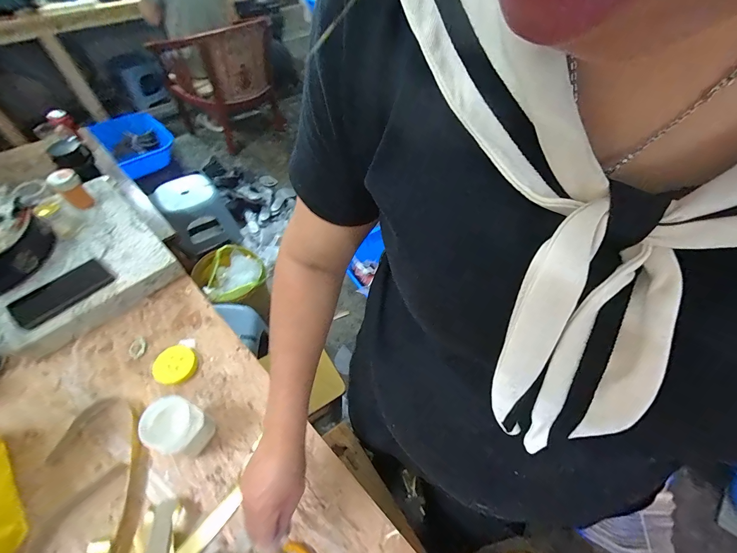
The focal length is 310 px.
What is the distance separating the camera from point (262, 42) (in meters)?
1.80

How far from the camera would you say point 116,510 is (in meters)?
0.47

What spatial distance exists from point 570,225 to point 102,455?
706 millimetres

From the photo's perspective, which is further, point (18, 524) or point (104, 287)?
point (104, 287)

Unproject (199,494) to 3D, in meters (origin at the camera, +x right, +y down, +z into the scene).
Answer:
(-0.259, 0.334, 0.480)

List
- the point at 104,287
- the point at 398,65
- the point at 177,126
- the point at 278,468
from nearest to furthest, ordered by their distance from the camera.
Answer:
the point at 398,65 → the point at 278,468 → the point at 104,287 → the point at 177,126

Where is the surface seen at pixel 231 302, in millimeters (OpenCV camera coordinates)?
(-525, 99, 1197)

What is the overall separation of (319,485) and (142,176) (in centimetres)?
208.4

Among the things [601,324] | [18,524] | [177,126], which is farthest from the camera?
[177,126]

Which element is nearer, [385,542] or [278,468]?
[278,468]

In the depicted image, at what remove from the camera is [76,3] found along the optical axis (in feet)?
5.22

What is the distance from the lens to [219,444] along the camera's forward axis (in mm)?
532

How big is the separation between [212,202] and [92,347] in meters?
1.16

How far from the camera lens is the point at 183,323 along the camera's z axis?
0.65 metres

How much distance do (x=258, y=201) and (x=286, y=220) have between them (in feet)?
0.76

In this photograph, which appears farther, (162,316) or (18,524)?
(162,316)

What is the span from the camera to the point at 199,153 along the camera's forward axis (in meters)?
2.45

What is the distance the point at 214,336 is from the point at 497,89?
0.66m

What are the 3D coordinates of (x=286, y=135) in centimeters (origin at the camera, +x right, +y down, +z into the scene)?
(-61.8, -105.7, 235.5)

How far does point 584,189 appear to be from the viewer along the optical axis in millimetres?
127

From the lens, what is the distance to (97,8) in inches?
66.11

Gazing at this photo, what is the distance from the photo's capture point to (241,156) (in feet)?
6.96

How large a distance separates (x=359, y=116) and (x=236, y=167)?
6.719 feet
